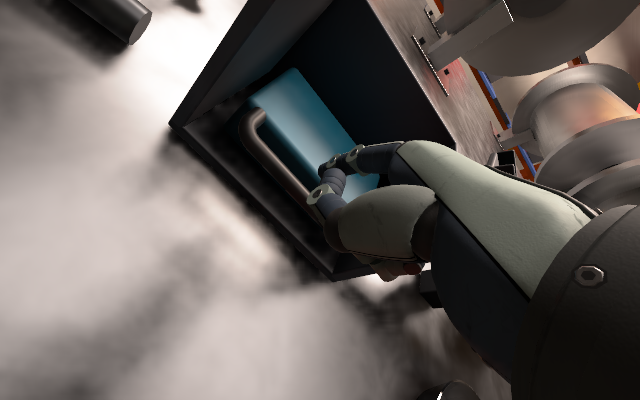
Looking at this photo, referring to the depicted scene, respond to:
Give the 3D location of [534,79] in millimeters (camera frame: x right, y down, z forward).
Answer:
(2396, -1346, 3035)

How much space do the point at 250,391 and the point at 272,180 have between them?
0.16 metres

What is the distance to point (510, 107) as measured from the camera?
10.772 feet

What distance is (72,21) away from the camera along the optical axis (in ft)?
0.60

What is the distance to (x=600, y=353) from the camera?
1.32 inches

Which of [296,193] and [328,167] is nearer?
[328,167]

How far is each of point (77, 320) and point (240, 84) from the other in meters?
0.20

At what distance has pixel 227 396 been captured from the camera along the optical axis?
0.558ft

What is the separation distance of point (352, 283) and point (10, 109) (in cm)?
28.3

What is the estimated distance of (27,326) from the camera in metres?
0.12

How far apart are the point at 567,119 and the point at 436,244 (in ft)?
5.76

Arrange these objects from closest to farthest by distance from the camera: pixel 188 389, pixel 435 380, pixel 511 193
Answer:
pixel 511 193, pixel 188 389, pixel 435 380

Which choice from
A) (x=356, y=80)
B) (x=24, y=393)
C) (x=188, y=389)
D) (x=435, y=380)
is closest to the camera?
(x=24, y=393)

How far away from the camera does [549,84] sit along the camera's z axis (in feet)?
5.00

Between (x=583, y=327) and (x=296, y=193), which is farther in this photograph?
(x=296, y=193)

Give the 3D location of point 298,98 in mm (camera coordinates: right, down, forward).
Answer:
(-19, -92, 246)

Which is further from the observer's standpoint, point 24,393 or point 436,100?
point 436,100

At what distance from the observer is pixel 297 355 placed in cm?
21.4

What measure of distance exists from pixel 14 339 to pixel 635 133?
5.290 ft

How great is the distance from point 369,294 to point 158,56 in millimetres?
301

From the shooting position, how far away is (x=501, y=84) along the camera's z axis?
3.17 metres

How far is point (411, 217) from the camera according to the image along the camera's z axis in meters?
0.08

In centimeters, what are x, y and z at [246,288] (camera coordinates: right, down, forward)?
(-5.5, 6.6, 20.4)
